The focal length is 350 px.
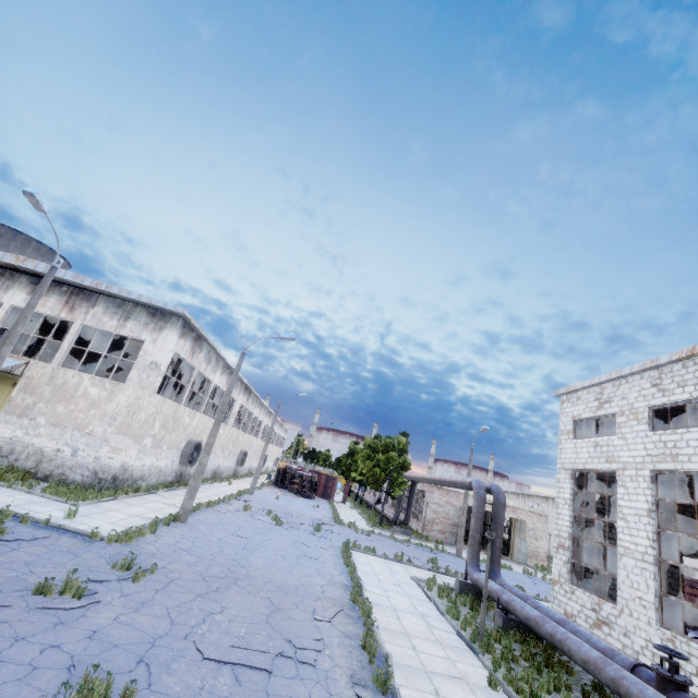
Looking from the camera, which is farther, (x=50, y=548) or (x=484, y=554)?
(x=484, y=554)

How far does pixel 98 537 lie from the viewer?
11.3m

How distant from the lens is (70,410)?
59.1 ft

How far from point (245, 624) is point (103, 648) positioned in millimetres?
3199

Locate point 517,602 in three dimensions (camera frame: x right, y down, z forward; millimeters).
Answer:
(6001, 9031, 12430)

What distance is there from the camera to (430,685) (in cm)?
796

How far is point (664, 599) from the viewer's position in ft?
41.6

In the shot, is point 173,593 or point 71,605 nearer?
point 71,605

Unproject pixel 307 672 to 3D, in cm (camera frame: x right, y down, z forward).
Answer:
(-87, 668, 721)

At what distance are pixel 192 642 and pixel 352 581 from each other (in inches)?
283

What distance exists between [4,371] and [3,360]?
6822 millimetres

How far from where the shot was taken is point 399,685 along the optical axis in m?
7.63

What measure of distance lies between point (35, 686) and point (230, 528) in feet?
43.2

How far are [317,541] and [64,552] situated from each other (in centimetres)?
1295

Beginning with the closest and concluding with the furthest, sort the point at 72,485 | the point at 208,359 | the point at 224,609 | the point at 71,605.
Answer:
the point at 71,605 → the point at 224,609 → the point at 72,485 → the point at 208,359

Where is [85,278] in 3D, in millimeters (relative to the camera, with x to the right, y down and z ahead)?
(-14858, -3968, 19688)

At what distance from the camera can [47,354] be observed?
43875mm

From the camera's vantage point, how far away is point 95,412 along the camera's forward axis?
1806 cm

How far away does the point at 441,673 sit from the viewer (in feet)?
28.2

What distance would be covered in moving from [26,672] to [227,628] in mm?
3790

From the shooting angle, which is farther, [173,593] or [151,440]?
[151,440]

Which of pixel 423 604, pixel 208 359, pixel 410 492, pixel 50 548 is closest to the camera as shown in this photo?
pixel 50 548

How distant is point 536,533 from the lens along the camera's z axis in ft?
115
